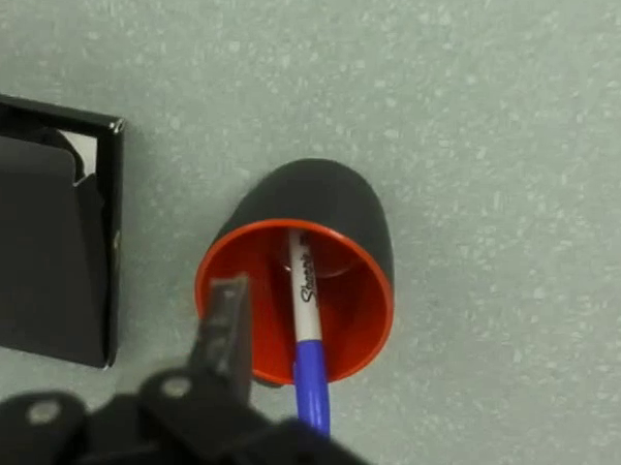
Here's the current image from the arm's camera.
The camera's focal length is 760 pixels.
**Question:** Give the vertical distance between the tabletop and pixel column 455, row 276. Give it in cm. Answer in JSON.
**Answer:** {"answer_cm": 0.0}

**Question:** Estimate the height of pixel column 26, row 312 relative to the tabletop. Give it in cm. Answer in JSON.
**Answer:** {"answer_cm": 3.3}

